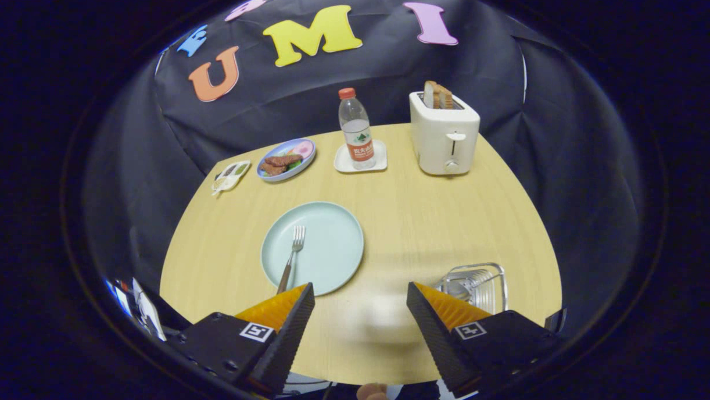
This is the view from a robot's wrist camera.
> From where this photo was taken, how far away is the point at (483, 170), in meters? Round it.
0.38 m
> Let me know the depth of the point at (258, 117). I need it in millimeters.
680 mm
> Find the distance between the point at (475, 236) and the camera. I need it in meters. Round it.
0.28 m
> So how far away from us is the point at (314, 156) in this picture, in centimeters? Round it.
57 cm
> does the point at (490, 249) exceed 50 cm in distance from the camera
no
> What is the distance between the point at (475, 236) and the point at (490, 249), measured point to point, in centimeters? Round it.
4 cm
